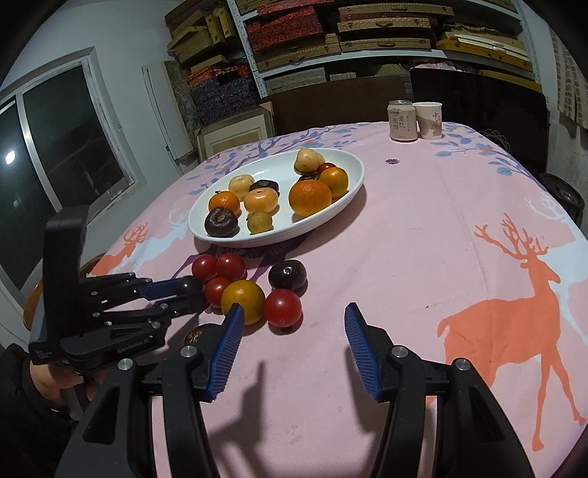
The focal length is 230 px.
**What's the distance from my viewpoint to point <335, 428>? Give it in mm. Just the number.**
105

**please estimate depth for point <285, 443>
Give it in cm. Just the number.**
10.3

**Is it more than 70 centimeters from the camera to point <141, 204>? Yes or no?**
yes

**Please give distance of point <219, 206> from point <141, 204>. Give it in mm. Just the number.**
1318

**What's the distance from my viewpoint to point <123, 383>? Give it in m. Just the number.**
0.050

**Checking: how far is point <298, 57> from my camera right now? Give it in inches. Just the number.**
38.4

